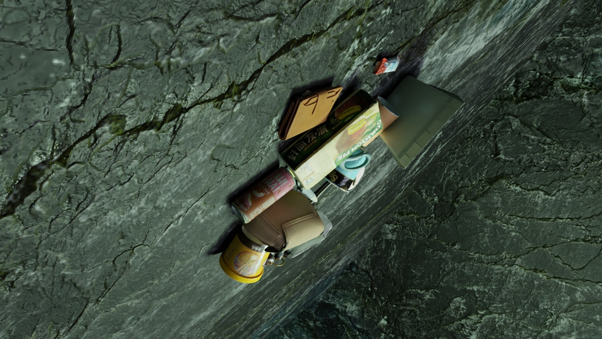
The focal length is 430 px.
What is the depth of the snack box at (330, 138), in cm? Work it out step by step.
Opposite edges: (291, 173), (377, 101)
True size ≈ 25.3 cm
Size in the image = sqrt((377 - 291)^2 + (173 - 101)^2) = 112 px
Depth = focal length * true size / size in the image = 430 * 25.3 / 112 = 97.1 cm
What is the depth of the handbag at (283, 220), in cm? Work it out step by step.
Opposite edges: (254, 238), (308, 199)
True size ≈ 16.5 cm
Size in the image = sqrt((308 - 254)^2 + (238 - 199)^2) = 67 px
Depth = focal length * true size / size in the image = 430 * 16.5 / 67 = 105.9 cm
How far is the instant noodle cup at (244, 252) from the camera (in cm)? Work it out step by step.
Opposite edges: (259, 242), (232, 278)
True size ≈ 11.7 cm
Size in the image = sqrt((259 - 232)^2 + (278 - 242)^2) = 45 px
Depth = focal length * true size / size in the image = 430 * 11.7 / 45 = 111.8 cm
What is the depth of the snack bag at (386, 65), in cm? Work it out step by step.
Opposite edges: (374, 67), (399, 62)
True size ≈ 5.8 cm
Size in the image = sqrt((399 - 374)^2 + (67 - 62)^2) = 25 px
Depth = focal length * true size / size in the image = 430 * 5.8 / 25 = 99.8 cm
